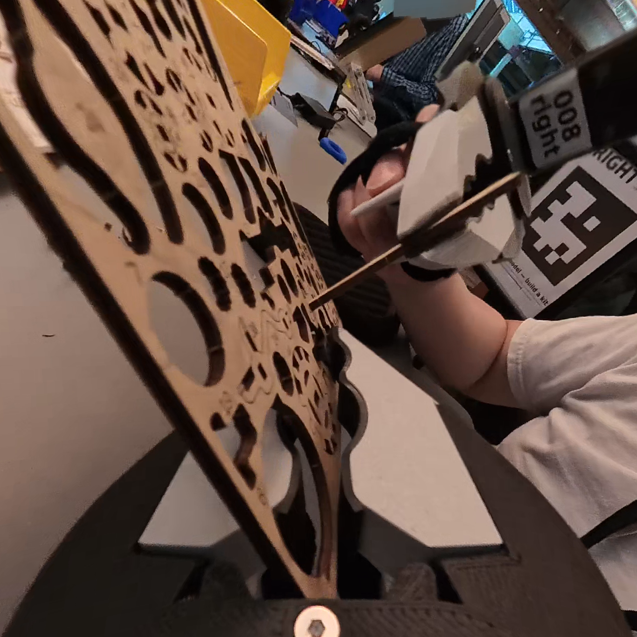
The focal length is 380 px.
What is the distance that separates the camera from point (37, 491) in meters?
0.14

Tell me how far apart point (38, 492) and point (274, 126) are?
2.012ft

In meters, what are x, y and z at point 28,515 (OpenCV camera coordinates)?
(-0.105, 0.072, 0.130)

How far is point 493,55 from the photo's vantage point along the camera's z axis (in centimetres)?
537.8

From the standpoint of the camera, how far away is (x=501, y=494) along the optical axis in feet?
0.22

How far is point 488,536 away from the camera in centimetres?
6.0

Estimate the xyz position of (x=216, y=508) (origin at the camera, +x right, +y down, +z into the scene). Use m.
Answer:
(-0.019, 0.037, 0.067)

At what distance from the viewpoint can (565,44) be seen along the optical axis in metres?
5.25

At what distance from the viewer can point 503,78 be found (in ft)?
17.28

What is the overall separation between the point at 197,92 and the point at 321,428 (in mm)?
85

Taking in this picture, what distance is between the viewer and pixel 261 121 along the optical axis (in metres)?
0.61

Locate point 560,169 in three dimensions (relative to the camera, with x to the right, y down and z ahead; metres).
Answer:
(0.442, -0.259, 0.716)

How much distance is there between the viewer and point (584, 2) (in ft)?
16.20

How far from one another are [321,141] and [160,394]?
2.777 ft

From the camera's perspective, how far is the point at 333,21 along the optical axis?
232.5cm

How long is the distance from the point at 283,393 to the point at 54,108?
0.201ft
